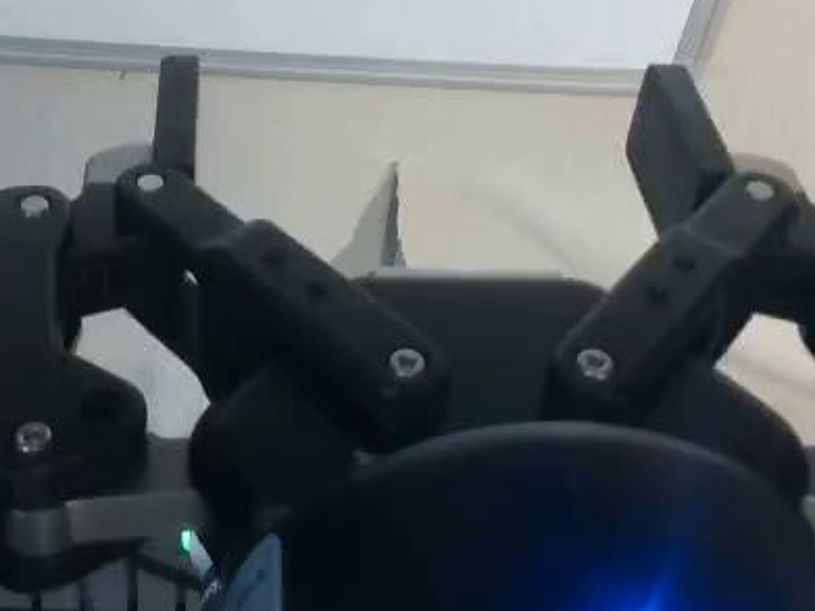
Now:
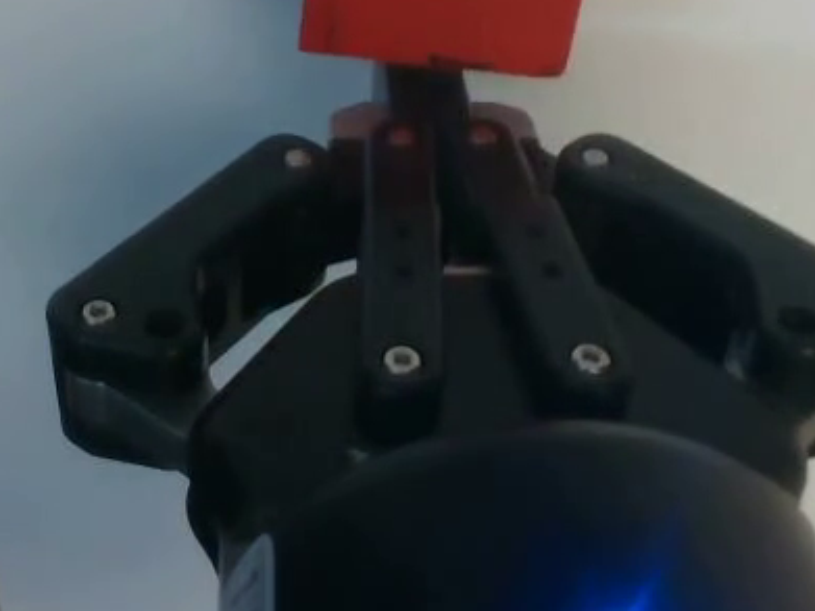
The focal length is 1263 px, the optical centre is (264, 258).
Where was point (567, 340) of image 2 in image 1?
moved
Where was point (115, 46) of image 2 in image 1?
out of view
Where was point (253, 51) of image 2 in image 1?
out of view
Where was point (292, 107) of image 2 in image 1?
out of view
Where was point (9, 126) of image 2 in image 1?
out of view
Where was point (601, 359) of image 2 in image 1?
moved
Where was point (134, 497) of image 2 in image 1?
out of view
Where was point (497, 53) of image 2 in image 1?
out of view
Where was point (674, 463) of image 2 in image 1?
on the gripper
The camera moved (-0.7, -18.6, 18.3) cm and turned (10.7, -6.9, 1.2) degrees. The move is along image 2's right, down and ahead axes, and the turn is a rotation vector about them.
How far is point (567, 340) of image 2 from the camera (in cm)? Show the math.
Match in image 1: it moved, so can't triangulate
Depth by eye ≈ 13.5 cm
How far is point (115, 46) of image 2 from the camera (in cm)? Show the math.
Match in image 1: out of view, so can't triangulate
Depth by eye ≈ 29.6 cm
